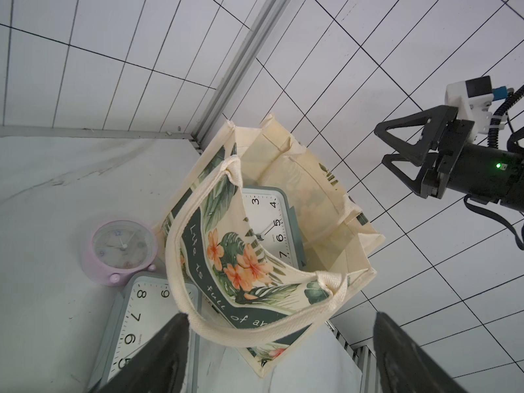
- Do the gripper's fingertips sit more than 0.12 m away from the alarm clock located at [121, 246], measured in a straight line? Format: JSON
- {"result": true}
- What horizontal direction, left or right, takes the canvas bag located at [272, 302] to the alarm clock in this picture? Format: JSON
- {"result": "left"}
